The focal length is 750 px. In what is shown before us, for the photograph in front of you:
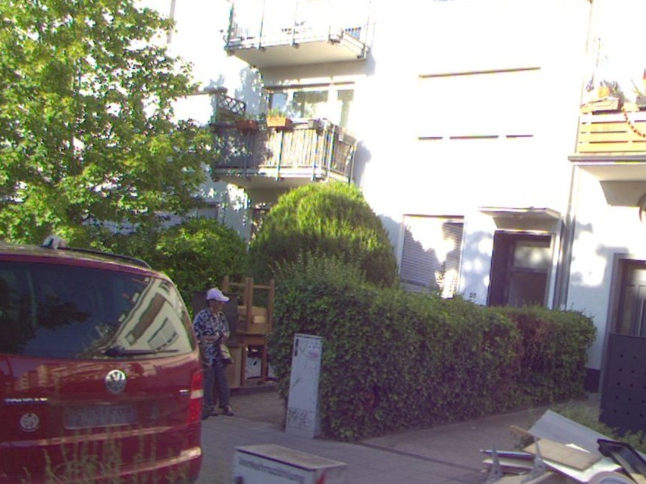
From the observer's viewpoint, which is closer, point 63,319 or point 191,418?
point 63,319

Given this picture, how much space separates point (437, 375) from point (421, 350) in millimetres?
483

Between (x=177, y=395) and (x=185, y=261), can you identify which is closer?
(x=177, y=395)

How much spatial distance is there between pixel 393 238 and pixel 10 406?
13.6 metres

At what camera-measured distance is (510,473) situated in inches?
247

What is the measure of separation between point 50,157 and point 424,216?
7358 millimetres

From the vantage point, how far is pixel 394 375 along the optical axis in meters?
8.16

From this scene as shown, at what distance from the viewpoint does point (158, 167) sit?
15.7 metres

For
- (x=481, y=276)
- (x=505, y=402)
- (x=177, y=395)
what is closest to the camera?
(x=177, y=395)

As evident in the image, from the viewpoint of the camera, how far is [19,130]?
1497cm

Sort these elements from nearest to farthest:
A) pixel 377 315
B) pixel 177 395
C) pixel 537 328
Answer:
pixel 177 395 < pixel 377 315 < pixel 537 328

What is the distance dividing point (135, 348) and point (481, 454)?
4.76 metres

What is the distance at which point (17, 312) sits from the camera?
3.41m

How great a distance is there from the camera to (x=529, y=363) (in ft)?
38.5

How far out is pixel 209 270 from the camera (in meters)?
17.0

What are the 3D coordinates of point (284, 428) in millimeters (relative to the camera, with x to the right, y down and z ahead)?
(-438, 2040, 8531)

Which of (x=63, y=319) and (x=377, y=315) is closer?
(x=63, y=319)

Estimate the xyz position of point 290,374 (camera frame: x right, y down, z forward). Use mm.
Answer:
(-349, 1422, 8408)

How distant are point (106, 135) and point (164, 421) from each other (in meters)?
12.3

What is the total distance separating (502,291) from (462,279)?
89 centimetres

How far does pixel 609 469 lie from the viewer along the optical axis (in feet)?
18.6

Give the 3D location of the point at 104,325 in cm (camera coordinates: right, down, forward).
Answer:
(-113, 44, 417)

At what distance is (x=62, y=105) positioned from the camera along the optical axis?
47.0 feet
